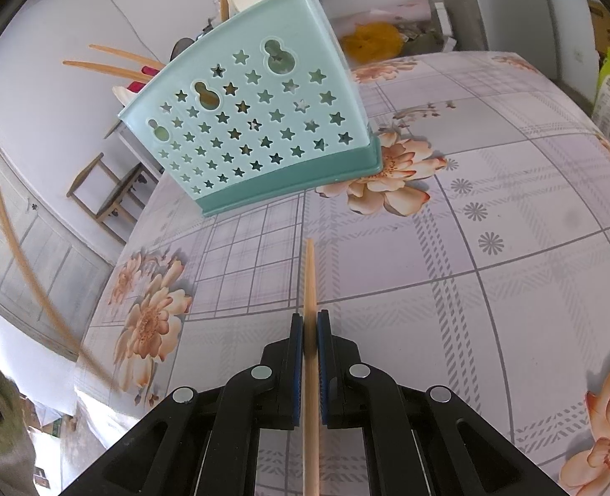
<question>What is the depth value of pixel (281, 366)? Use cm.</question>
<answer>around 8.2 cm</answer>
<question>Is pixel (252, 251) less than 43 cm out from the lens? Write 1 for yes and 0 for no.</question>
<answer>1</answer>
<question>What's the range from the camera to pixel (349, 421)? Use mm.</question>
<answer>around 61 mm</answer>
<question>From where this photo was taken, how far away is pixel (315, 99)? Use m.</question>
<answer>around 0.145 m</answer>
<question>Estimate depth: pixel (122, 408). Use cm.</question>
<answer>around 14.7 cm</answer>
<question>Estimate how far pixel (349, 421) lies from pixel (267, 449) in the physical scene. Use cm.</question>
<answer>around 6.6 cm</answer>
